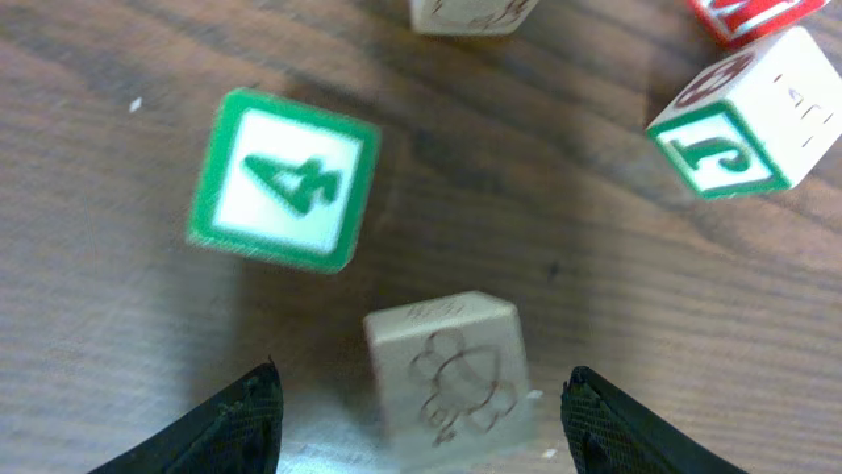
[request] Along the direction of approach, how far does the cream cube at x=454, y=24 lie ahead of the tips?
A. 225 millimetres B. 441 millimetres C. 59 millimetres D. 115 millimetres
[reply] C
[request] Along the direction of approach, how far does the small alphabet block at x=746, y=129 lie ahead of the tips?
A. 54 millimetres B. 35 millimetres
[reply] B
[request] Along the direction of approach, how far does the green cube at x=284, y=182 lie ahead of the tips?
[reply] 7 millimetres
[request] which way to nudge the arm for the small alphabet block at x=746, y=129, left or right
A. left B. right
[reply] B
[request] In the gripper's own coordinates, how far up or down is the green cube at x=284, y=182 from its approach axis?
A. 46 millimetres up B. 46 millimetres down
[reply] A
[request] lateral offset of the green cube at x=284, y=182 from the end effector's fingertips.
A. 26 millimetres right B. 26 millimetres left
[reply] B
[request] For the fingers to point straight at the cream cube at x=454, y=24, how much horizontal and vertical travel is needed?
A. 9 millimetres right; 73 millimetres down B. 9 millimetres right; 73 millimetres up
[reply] B
